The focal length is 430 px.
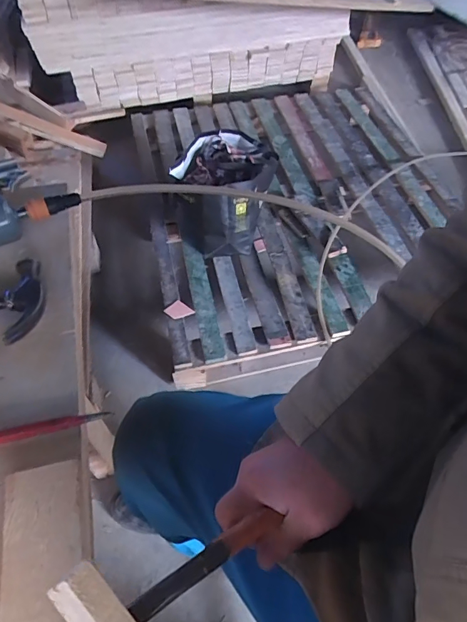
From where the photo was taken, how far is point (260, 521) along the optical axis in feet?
1.03

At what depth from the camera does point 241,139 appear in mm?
1178

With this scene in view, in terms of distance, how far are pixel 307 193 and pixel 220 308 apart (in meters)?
0.47

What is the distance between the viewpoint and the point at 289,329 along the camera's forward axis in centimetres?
105.8

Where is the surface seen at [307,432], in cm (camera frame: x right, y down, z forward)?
(5.7, 9.5, 33.4)

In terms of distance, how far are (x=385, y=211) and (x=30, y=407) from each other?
1164 mm

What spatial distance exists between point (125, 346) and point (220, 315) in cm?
27.4

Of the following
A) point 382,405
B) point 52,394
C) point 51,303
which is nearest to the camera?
point 382,405

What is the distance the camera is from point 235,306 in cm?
109.8

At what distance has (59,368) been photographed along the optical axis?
0.43 meters

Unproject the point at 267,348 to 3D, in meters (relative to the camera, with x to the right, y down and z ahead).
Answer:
(0.083, 0.092, 1.040)

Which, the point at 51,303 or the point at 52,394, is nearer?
the point at 52,394

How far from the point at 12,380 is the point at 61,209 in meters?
0.22

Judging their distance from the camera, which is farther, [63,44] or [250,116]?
[250,116]

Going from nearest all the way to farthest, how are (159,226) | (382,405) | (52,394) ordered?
(382,405) → (52,394) → (159,226)

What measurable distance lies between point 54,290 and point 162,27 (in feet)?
4.12

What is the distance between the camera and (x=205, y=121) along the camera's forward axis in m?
1.50

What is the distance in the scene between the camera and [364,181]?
1366mm

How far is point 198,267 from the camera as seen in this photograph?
116.4 centimetres

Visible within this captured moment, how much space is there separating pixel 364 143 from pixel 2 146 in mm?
1097

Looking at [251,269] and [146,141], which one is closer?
[251,269]

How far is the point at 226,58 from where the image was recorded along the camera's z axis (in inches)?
59.05

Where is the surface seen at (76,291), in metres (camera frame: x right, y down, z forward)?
(-0.394, -0.050, 1.076)
